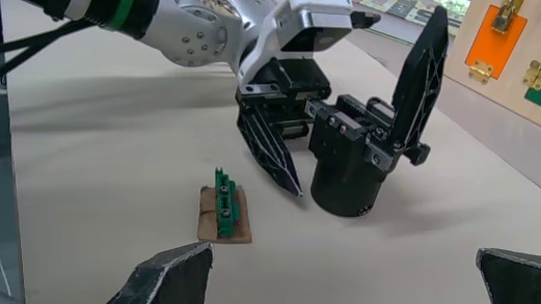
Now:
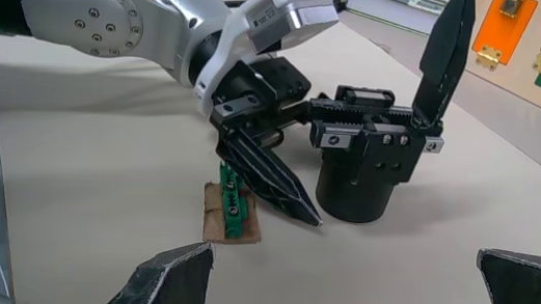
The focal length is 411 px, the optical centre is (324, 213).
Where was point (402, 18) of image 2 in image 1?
[400, 32]
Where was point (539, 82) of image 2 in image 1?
[528, 96]
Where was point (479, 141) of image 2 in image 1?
[467, 152]
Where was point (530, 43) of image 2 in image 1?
[519, 58]
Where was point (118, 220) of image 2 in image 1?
[121, 219]
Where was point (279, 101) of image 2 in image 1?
moved
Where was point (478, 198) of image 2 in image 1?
[461, 206]
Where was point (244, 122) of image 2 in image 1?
moved
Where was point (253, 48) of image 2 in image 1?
moved
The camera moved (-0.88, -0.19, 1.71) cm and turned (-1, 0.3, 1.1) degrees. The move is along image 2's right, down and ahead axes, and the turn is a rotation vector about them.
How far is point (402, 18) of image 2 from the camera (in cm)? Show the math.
In image 1: (400, 32)
Lens distortion: small
Corrected for the turn = (400, 32) rotated by (1, -0.3, -1.1) degrees = (395, 22)
Shift in x = 395 - 402 = -7 px, too small to triangulate
Estimated depth ~ 59.3 cm
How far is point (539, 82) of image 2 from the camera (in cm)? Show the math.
In image 1: (528, 96)
Lens distortion: small
Corrected for the turn = (528, 96) rotated by (1, -0.3, -1.1) degrees = (524, 85)
Shift in x = 524 - 539 = -15 px
Pixels from centre = 524 - 324 = 200 px
Depth = (focal length * move right - pixels from centre * move ahead) / shift = (411 * (-0.88) - 200 * 1.71) / (-15) = (-361.68 - 342) / (-15) = -703.68 / (-15) = 46.9 cm
